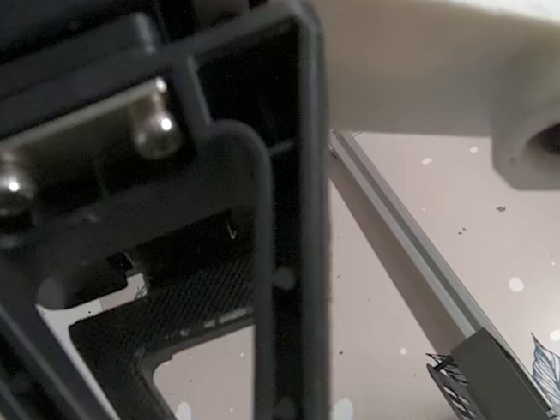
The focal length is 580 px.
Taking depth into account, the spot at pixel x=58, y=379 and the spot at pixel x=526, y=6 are 9.7 centimeters apart.
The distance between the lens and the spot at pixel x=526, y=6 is 10.9 centimeters.
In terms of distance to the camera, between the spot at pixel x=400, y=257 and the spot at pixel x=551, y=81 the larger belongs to the spot at pixel x=400, y=257.
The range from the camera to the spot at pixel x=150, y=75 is 7.3 centimeters.
